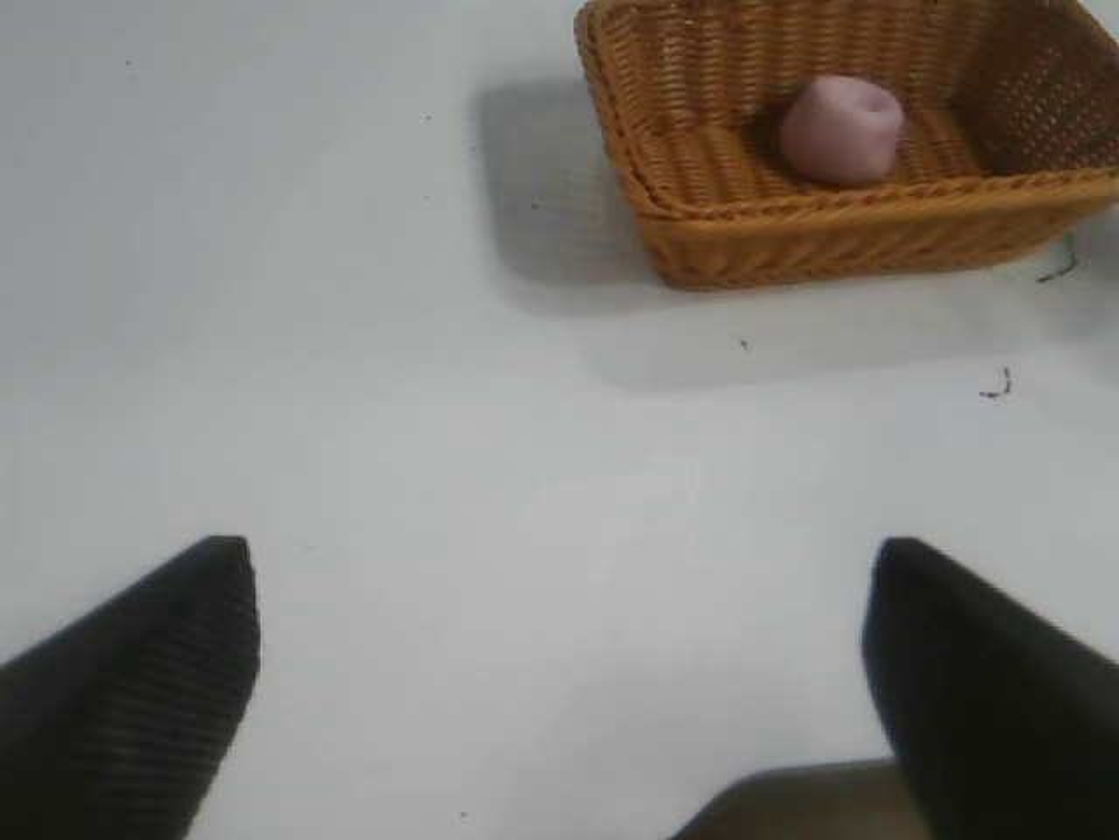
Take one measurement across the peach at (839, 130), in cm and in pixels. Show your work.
True span ≈ 6.2 cm
Opposite edges: (783, 116), (899, 146)
Span in the image = sqrt((899 - 783)^2 + (146 - 116)^2) = 120 px
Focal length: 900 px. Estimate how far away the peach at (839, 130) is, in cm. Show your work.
Depth = focal length * true span / span in the image = 900 * 6.2 / 120 = 46.5 cm
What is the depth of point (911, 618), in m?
0.109
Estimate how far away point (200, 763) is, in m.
0.107
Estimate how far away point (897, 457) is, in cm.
38.6
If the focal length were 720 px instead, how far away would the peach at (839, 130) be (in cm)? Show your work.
Depth = focal length * true span / span in the image = 720 * 6.2 / 120 = 37.2 cm
